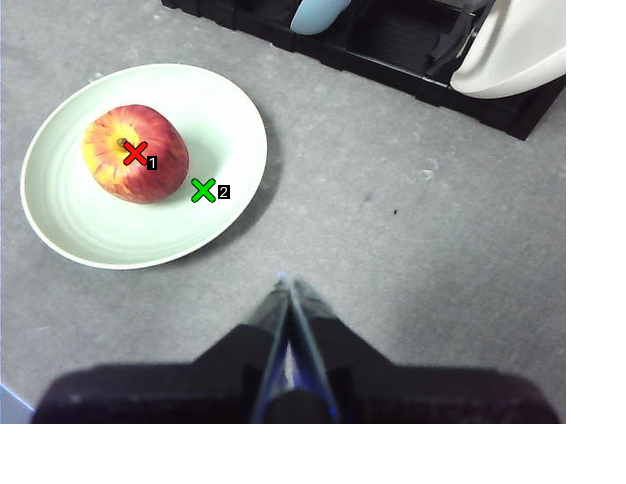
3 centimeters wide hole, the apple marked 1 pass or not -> no
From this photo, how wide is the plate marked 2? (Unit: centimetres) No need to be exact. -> 20 centimeters
